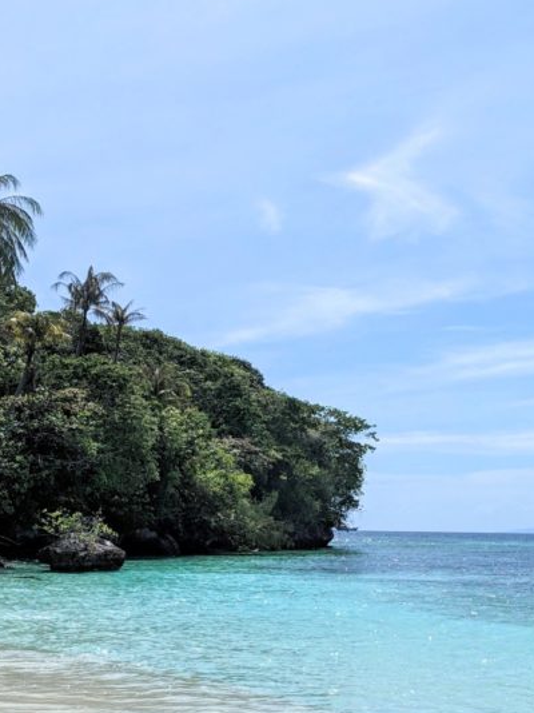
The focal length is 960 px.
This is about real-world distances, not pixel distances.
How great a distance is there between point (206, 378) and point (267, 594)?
117ft

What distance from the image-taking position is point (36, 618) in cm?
1787

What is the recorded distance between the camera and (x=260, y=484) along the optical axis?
57713 mm

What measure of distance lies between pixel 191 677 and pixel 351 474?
180ft

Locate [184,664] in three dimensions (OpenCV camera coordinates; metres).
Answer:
(-1.11, 4.12, 12.50)

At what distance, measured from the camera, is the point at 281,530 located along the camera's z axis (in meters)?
57.1

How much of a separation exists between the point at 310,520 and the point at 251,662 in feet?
161

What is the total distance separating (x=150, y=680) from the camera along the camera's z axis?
36.4ft

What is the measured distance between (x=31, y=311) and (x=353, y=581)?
94.5 feet

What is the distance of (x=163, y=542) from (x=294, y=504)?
15.9 meters

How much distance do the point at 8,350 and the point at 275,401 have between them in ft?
71.2

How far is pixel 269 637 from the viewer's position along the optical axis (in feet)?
51.9

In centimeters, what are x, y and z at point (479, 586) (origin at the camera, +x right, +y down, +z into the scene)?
(755, 818, 3338)

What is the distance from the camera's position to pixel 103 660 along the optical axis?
1271 centimetres

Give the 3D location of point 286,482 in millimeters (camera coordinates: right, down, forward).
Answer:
(1193, 7950, 59729)

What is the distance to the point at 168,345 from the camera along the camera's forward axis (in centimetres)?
6244

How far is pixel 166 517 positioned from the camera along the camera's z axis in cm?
4622

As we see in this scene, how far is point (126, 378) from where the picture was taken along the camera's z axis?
43.6 m
